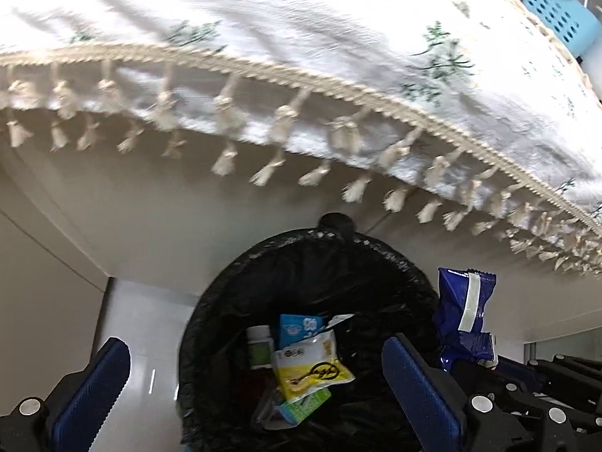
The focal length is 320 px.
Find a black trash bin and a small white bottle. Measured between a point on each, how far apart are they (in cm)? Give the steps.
Black trash bin: pixel (352, 451), depth ~ 30.2 cm
Small white bottle: pixel (261, 345), depth ~ 47.0 cm
Offset across the image ~ 13.7 cm
Depth offset = 47.0 - 30.2 = 16.8 cm
Straight-line distance = sqrt(offset across the image**2 + depth offset**2) = sqrt(13.7**2 + 16.8**2) = 21.7 cm
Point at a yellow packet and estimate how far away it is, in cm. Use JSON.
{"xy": [309, 366], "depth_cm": 41.3}
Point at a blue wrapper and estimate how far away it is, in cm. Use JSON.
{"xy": [295, 326], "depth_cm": 45.7}
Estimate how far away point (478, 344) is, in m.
0.16
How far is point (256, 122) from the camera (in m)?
0.15
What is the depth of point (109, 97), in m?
0.13
